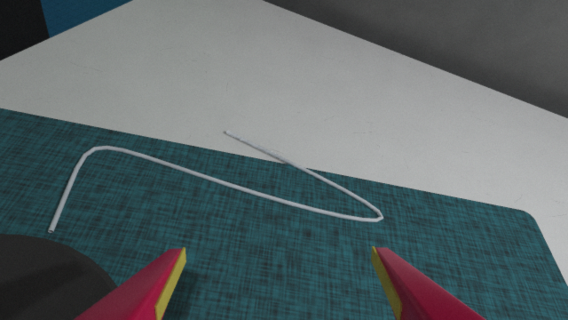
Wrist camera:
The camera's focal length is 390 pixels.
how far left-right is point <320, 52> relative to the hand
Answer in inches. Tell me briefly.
Roughly 1.9 inches to the right.

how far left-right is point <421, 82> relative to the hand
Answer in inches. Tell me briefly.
Should be 6.4 inches to the right.

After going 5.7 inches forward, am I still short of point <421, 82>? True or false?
true

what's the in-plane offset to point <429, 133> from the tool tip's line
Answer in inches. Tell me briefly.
5.8 inches to the right and 0.0 inches up, then it's aligned.

